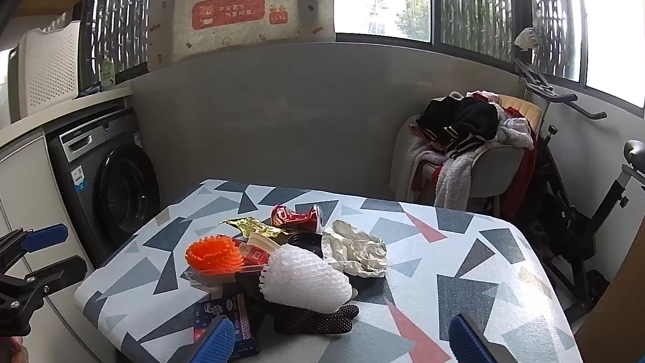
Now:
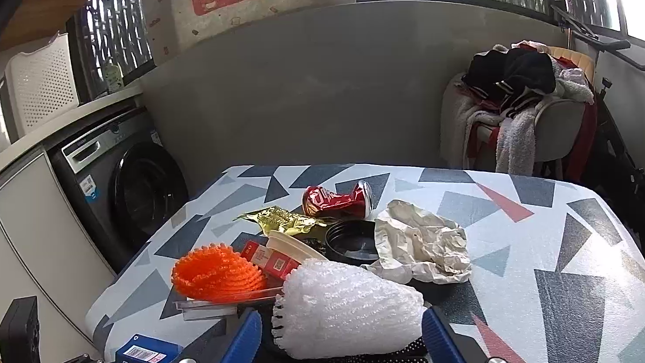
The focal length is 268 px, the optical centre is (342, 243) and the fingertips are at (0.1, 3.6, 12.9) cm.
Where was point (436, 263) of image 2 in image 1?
[362, 263]
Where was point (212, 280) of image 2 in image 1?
[218, 257]
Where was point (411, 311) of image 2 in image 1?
[342, 284]
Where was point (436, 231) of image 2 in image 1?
[364, 243]
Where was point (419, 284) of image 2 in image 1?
[348, 275]
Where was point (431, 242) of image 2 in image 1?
[360, 250]
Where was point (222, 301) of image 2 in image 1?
[222, 272]
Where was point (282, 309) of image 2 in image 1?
[266, 272]
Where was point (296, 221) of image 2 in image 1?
[267, 229]
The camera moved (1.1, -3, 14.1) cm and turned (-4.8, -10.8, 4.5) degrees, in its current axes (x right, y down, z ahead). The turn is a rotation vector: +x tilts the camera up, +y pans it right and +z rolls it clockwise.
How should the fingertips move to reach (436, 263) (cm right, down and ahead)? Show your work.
In image 1: (362, 263)
Lens distortion: small
With the camera's turn undone = (362, 263) rotated by (4.8, 10.8, -4.5) degrees = (415, 237)
Shift in y = 237 - 263 = -26 px
Pixels from centre = 237 - 243 = -6 px
Depth = (focal length × move down - pixels from centre × move ahead) / shift = (268 × (-3) - (-6) × 14.1) / (-26) = (-804 - (-84.6)) / (-26) = -719.4 / (-26) = 27.7 cm
Right of the camera ≈ 10.2 cm
Down from the camera ≈ 2.1 cm
From the fingertips = (right, down, depth) - fingertips = (10.2, 2.1, 27.7) - (0.1, 3.6, 12.9) = (10.1, -1.5, 14.8) cm
Would the fingertips close on that exact spot? no
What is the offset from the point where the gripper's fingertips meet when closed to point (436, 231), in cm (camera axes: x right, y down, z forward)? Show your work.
In image 1: (364, 243)
Lens distortion: too large to triangulate
Depth ≈ 29.8 cm
Right of the camera ≈ 10.9 cm
Down from the camera ≈ -1.5 cm
From the fingertips = (right, down, depth) - fingertips = (10.9, -1.5, 29.8) - (0.1, 3.6, 12.9) = (10.8, -5.1, 16.9) cm
Would the fingertips close on that exact spot? no
